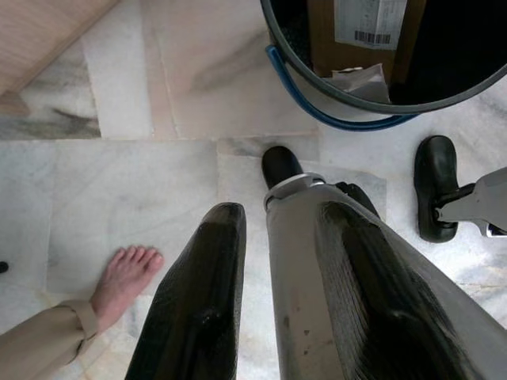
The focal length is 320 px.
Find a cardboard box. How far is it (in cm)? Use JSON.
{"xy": [354, 33], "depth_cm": 45.9}
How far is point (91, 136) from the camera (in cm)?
65.3
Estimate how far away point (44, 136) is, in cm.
66.2
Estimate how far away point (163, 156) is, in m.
0.643
